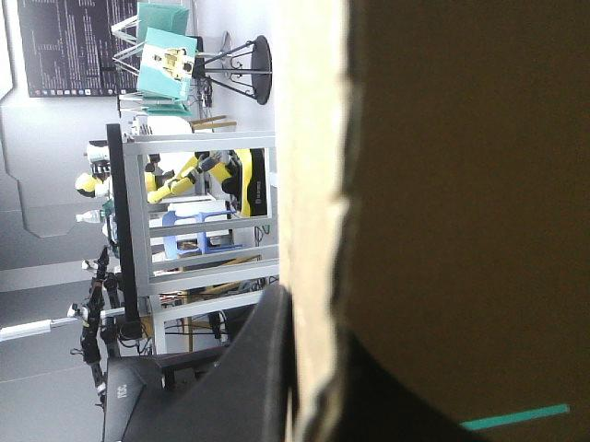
Q1. In this picture, how far from the camera is point (x=238, y=299)?
A: 4.01m
B: 7.87m
C: 1.04m
D: 2.05m
A1. D: 2.05m

Q2. As seen in the photo, which lies farther from the camera: point (x=158, y=110) or point (x=26, y=255)?
A: point (x=26, y=255)
B: point (x=158, y=110)
A2. A: point (x=26, y=255)

Q3. 2m: is point (x=32, y=206) farther than that from the camera?
A: No
B: Yes
A3. B: Yes

Q4. Checking: how far is point (x=59, y=406) from point (x=158, y=110)?
A: 0.39m
B: 2.31m
C: 1.28m
D: 0.71m
A4. B: 2.31m

Q5. Let me check the distance from point (x=238, y=299) to point (x=26, y=255).
A: 3.91m
B: 2.78m
C: 1.98m
D: 5.49m
A5. A: 3.91m

Q6. distance from camera to point (x=59, y=406)?
A: 3.39m
B: 2.09m
C: 5.50m
D: 8.92m
A6. A: 3.39m

Q7. Depth to point (x=242, y=157), please.
A: 6.36m
B: 3.43m
C: 11.77m
A7. B: 3.43m

